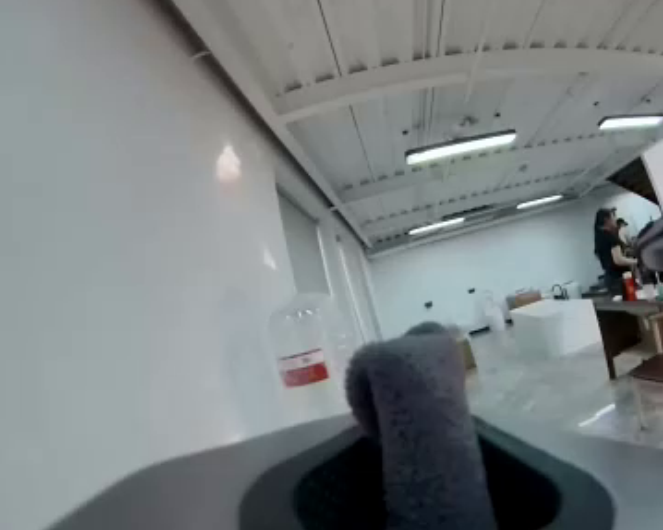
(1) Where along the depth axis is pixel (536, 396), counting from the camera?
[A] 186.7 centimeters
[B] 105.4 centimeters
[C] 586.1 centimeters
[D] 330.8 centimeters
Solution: A
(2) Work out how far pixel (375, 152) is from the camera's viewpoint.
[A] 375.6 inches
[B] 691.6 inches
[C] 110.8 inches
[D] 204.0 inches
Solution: C
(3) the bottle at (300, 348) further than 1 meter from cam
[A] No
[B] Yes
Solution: A
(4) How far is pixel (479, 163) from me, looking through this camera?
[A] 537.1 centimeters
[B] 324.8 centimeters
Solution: B
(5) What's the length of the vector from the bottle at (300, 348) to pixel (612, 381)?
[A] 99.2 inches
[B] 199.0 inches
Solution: A
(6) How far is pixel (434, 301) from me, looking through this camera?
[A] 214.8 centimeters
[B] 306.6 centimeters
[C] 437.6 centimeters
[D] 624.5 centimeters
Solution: C
